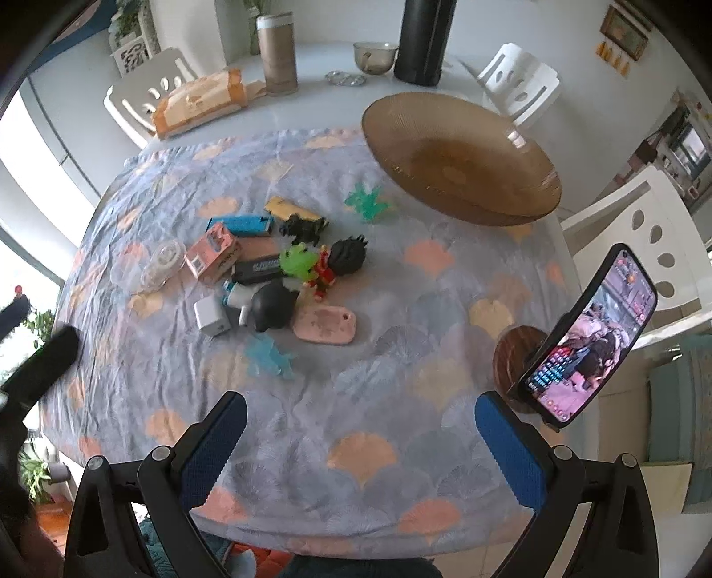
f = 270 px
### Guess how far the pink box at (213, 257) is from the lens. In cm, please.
24.3cm.

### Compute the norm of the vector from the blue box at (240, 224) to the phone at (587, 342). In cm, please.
I'd say 35.3cm.

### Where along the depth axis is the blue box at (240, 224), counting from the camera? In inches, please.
It's 10.8in away.

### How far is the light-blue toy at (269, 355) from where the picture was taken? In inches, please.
Looks like 8.8in.

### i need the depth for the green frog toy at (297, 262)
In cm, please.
Around 22.7cm.

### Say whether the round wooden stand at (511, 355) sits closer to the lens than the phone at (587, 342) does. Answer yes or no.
no

